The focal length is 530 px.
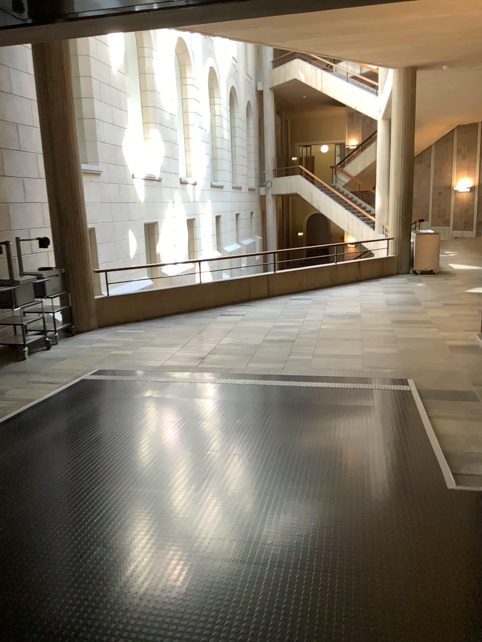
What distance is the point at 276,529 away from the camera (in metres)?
2.79

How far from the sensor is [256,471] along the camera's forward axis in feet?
11.4

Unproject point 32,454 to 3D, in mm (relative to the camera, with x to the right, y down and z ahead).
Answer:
(-1456, 984, 3744)

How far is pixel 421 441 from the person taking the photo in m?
3.92

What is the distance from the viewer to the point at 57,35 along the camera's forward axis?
327 centimetres

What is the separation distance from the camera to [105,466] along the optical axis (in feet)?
11.6

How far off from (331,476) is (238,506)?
0.68 metres

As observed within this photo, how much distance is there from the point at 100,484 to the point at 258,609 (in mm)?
1467

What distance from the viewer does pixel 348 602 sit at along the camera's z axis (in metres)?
2.22

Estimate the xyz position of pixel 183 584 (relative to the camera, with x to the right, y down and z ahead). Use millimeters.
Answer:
(-251, 1199, 2361)

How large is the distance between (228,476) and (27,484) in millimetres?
1262

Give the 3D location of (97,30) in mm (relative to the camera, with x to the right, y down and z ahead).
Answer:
(-889, -1778, 3336)

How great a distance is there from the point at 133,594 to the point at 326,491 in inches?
51.9

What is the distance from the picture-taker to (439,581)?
2348 millimetres

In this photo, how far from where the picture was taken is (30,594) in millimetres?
2307

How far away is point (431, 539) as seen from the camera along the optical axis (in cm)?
266
